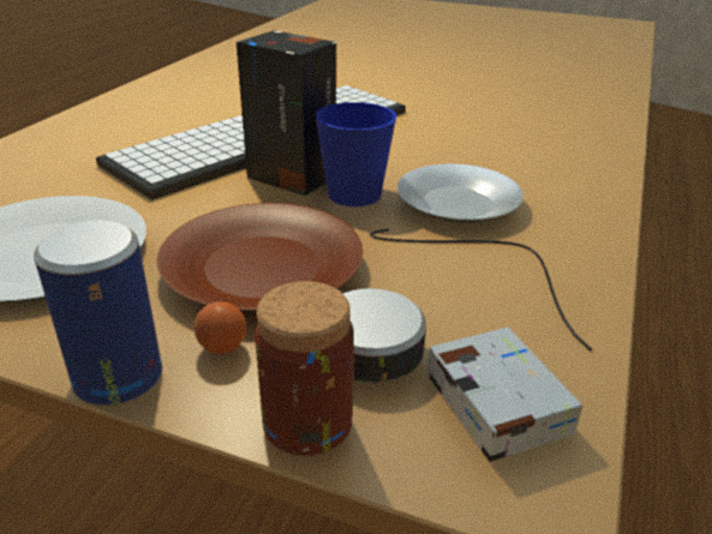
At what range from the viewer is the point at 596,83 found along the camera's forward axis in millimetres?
1161

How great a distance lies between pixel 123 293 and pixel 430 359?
22.6 cm

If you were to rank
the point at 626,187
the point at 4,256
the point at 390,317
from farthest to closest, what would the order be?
the point at 626,187 → the point at 4,256 → the point at 390,317

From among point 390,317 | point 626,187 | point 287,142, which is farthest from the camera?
point 626,187

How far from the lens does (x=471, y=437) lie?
0.461 m

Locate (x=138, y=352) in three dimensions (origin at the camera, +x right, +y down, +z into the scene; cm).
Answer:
(-15.3, 6.0, 46.7)

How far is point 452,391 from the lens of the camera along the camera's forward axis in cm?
47.6

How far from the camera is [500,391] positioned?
458 mm

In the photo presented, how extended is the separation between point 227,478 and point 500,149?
0.610m

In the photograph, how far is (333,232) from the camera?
26.42 inches

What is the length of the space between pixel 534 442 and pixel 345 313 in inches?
6.46

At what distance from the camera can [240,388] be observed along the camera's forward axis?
0.499 meters

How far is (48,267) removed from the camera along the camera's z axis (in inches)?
16.44

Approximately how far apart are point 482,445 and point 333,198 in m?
0.387

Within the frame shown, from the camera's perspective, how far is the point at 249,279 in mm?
617

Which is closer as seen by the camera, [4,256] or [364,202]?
[4,256]

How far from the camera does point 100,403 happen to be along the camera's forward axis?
1.557ft

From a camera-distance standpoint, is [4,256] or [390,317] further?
[4,256]

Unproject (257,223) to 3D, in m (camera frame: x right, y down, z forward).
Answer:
(-0.103, -0.045, 0.693)

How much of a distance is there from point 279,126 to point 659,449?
1.133 metres

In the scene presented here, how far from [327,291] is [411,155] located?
0.492m

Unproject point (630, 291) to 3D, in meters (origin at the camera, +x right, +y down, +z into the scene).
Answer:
(0.257, 0.022, 0.618)
